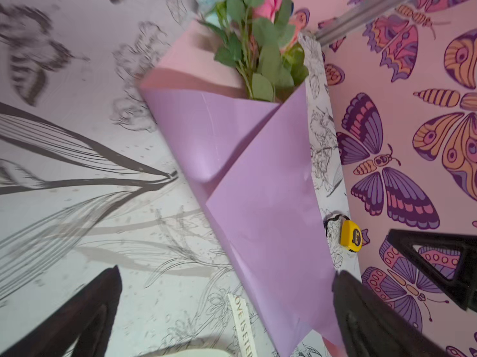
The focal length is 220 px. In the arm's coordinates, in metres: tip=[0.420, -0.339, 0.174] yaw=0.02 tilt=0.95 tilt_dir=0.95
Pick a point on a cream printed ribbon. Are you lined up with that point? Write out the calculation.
Cream printed ribbon: pixel (241, 318)
Spot straight below the gripper: (118, 247)
Offset right in the picture: about 0.161 m
Offset up in the picture: about -0.098 m
Picture right, in the arm's axes = (cos(yaw), sin(yaw)) = (cos(0.02), sin(0.02)) = (1.000, 0.020)
Picture up, in the arm's axes = (-sin(yaw), cos(yaw)) = (-0.020, 1.000)
Move = offset right * picture right + offset up * picture up = 0.161 * (1.000, 0.020) + (-0.098) * (-0.020, 1.000) = (0.163, -0.095) m
Goal = tip + move = (0.420, -0.339) + (0.163, -0.095) = (0.583, -0.434) m
Distance to move = sqrt(0.163^2 + (-0.095)^2) = 0.189 m
Lined up (within 0.02 m)? 0.189 >= 0.02, so no
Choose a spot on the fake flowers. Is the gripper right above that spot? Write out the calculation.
Fake flowers: pixel (256, 36)
Spot straight below the gripper: (118, 247)
Offset right in the picture: about 0.141 m
Offset up in the picture: about 0.261 m
Picture right, in the arm's axes = (cos(yaw), sin(yaw)) = (cos(0.02), sin(0.02)) = (1.000, 0.020)
Picture up, in the arm's axes = (-sin(yaw), cos(yaw)) = (-0.020, 1.000)
Move = offset right * picture right + offset up * picture up = 0.141 * (1.000, 0.020) + 0.261 * (-0.020, 1.000) = (0.136, 0.264) m
Goal = tip + move = (0.420, -0.339) + (0.136, 0.264) = (0.556, -0.075) m
Distance to move = sqrt(0.136^2 + 0.264^2) = 0.297 m
Lined up (within 0.02 m)? 0.297 >= 0.02, so no
